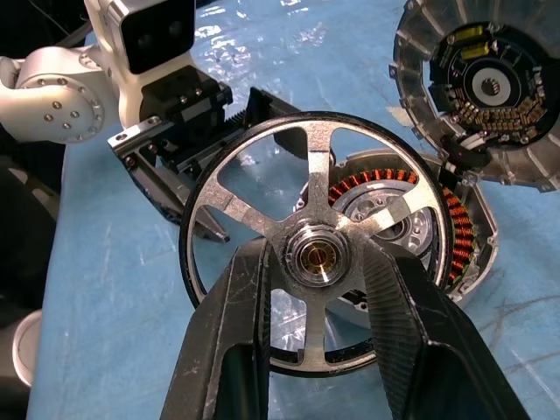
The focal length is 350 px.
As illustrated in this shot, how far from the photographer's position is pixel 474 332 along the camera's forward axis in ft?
0.21

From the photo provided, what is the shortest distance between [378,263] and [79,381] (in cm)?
17.2

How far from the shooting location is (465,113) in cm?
14.0

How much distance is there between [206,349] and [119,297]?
164 millimetres

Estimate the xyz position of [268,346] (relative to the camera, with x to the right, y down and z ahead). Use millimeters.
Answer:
(-2, 27, 69)

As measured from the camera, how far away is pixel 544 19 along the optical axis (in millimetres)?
98

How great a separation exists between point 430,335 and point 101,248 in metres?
0.22

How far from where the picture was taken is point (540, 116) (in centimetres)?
11.7

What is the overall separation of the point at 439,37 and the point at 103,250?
0.723ft

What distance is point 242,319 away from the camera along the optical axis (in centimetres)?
6.5

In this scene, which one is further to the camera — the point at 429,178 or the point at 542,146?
the point at 542,146

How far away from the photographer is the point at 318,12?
38.3 centimetres

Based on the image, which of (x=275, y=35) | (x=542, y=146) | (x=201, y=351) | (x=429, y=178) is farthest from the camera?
(x=275, y=35)

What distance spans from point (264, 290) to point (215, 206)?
0.04 m

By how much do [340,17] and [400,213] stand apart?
341 millimetres

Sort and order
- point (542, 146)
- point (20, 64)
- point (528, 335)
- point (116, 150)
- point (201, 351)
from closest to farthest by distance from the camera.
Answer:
1. point (201, 351)
2. point (542, 146)
3. point (528, 335)
4. point (116, 150)
5. point (20, 64)

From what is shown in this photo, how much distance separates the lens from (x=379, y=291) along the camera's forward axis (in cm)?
8.1

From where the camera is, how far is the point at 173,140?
200mm

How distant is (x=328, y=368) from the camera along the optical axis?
0.326 ft

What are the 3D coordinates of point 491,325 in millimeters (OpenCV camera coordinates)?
(98, 51, 156)

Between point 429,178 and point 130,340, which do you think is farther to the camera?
point 130,340

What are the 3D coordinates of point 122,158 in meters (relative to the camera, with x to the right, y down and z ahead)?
(-0.079, -0.028, 0.176)
